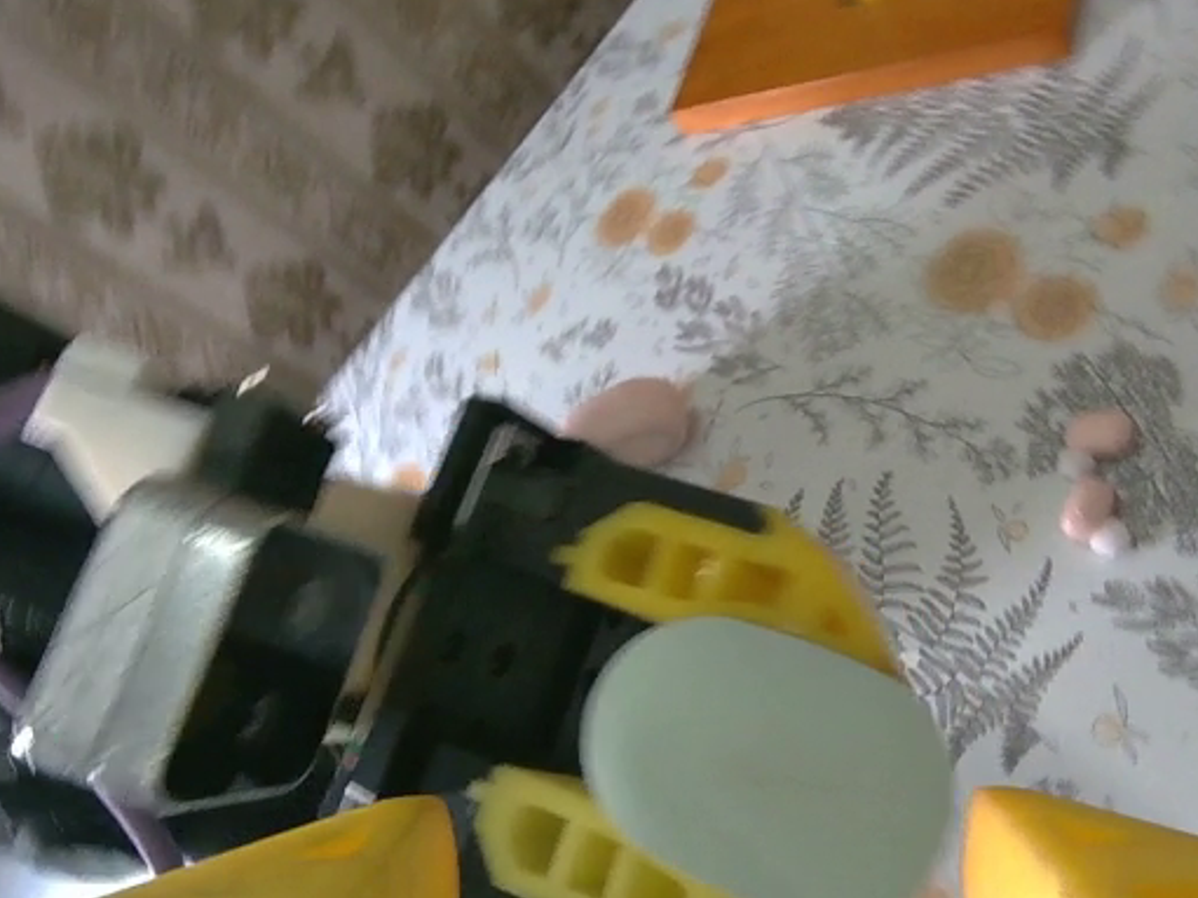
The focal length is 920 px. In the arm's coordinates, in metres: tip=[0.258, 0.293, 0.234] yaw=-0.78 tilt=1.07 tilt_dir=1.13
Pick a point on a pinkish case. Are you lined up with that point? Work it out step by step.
Pinkish case: pixel (634, 418)
Going straight down, the gripper lands at: (911, 894)
Error right in the picture ~ -0.139 m
Error up in the picture ~ 0.210 m
Picture right, in the arm's axes = (cos(yaw), sin(yaw)) = (cos(-0.78), sin(-0.78)) = (0.711, -0.703)
Picture up, in the arm's axes = (-sin(yaw), cos(yaw)) = (0.703, 0.711)
Move = error right * picture right + error up * picture up = -0.139 * (0.711, -0.703) + 0.210 * (0.703, 0.711) = (0.049, 0.247) m
New position = tip + move = (0.258, 0.293) + (0.049, 0.247) = (0.307, 0.540) m
Length of the move = sqrt(0.049**2 + 0.247**2) = 0.252 m
Lined up (within 0.02 m)? 0.252 >= 0.02, so no
